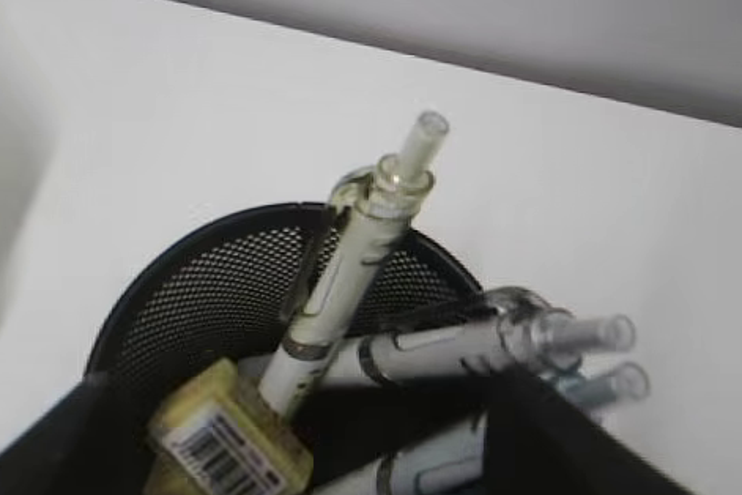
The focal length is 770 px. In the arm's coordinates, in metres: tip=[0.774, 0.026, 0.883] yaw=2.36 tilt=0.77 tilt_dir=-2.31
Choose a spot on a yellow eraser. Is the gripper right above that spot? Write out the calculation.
Yellow eraser: at (222, 445)
Where the gripper would land: (316, 465)
Gap right in the image ≈ -0.020 m
Gap up in the image ≈ 0.004 m
Image right, in the arm's axes = (cos(yaw), sin(yaw)) = (cos(2.36), sin(2.36)) = (-0.710, 0.704)
Image up, in the arm's axes = (-sin(yaw), cos(yaw)) = (-0.704, -0.710)
Move = gap right × image right + gap up × image up = -0.020 × (-0.710, 0.704) + 0.004 × (-0.704, -0.710) = (0.011, -0.017) m
Target = tip + move = (0.774, 0.026) + (0.011, -0.017) = (0.785, 0.009) m
Length of the move = √(0.011² + (-0.017)²) = 0.02025 m
Lined up (within 0.02 m)? 0.02025 ≥ 0.02, so no
